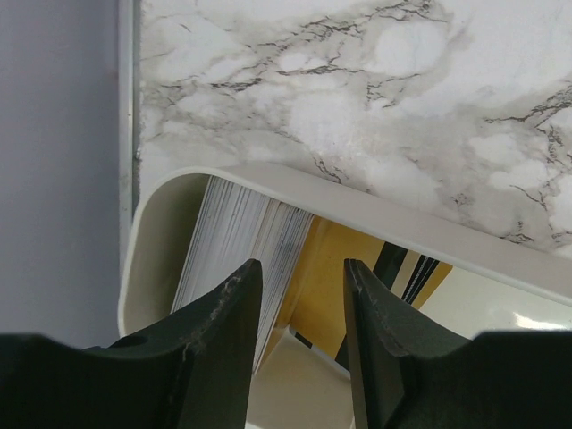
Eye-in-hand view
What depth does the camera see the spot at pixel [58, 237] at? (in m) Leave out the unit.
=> 0.261
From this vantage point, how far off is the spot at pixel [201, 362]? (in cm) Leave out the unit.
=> 7.1
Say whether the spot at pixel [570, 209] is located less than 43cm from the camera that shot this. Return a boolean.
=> true
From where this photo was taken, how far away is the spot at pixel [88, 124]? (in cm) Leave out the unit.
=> 26.6
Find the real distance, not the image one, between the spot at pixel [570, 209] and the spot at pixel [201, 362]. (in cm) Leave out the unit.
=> 19.4
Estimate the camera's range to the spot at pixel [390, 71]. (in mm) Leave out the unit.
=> 195
